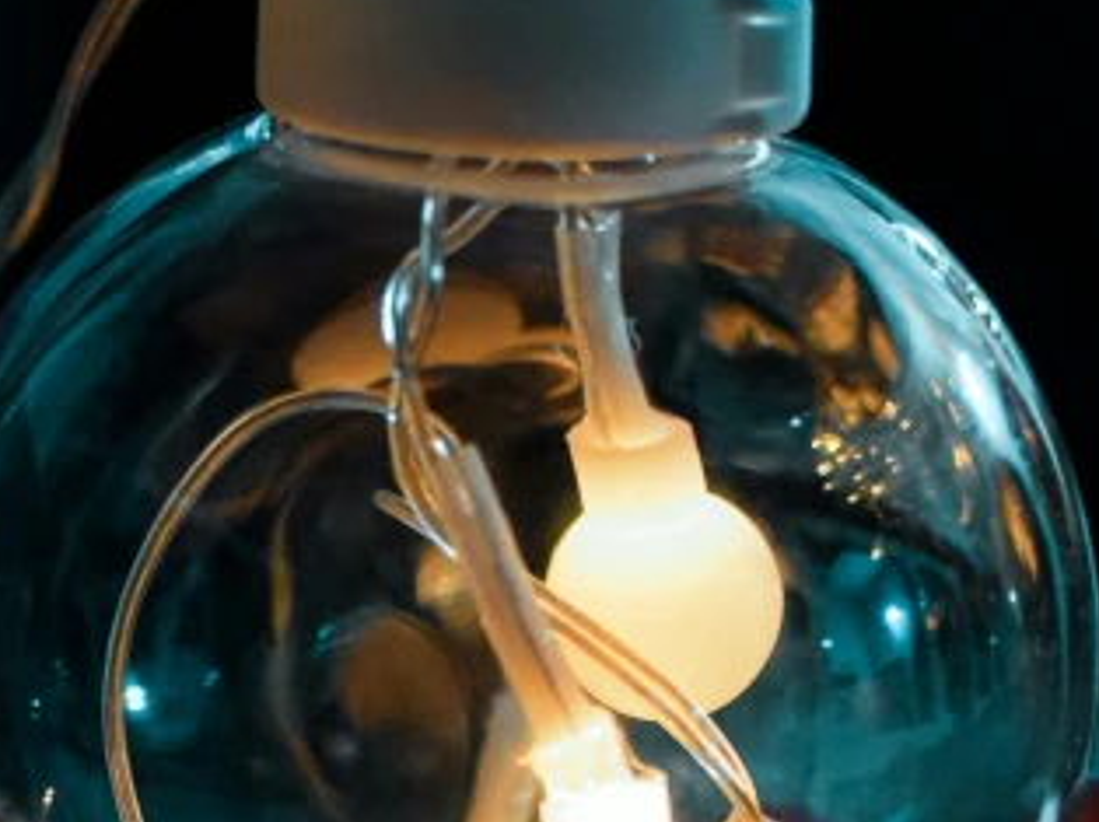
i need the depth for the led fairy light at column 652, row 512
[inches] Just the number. 13.0
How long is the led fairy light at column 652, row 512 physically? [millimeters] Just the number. 35
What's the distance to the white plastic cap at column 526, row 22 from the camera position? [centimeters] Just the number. 31.4
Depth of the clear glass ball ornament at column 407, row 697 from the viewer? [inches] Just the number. 13.2
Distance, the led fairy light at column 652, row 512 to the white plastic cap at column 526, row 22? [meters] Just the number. 0.035
